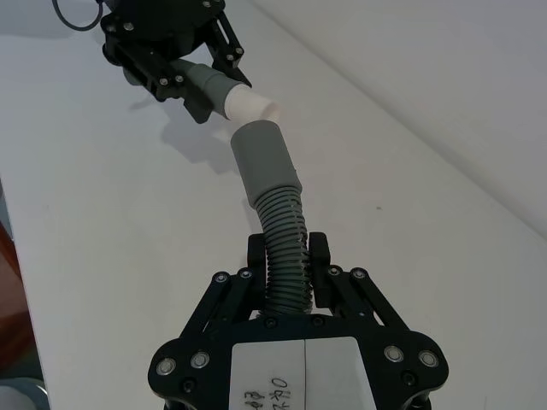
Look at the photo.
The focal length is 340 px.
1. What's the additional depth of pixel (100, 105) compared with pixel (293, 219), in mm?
246 mm
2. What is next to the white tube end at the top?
The smooth grey end of the ribbed hose is next to it.
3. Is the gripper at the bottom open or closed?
It is closed around an object.
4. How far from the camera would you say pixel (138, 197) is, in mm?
334 mm
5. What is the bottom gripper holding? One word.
Hose
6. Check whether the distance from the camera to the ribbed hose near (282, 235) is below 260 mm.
Yep
